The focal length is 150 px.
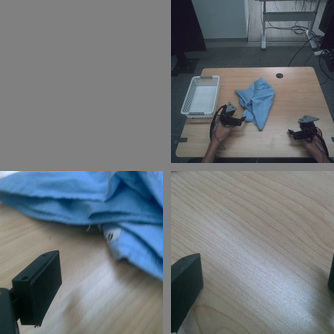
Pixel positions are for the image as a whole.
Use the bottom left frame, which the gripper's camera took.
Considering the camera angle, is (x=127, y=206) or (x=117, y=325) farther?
(x=127, y=206)

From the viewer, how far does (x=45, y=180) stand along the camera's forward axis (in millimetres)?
167

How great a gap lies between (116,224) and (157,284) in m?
0.068

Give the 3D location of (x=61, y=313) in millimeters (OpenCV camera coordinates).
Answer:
(-16, 50, 124)

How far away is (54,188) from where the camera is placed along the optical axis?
0.540 ft

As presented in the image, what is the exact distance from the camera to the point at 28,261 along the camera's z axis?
15.3cm

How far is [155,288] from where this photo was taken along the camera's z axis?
4.81 inches

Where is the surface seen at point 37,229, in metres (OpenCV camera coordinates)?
(-0.048, -0.025, 0.173)

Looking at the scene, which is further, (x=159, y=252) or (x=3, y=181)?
(x=3, y=181)

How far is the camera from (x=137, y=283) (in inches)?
4.99

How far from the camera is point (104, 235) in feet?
0.509

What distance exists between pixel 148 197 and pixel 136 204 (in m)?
0.013

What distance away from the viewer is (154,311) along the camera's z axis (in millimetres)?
113

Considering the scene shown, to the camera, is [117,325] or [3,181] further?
[3,181]

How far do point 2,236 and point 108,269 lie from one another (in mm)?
120

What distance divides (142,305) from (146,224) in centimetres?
7.4

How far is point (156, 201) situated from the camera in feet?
0.430
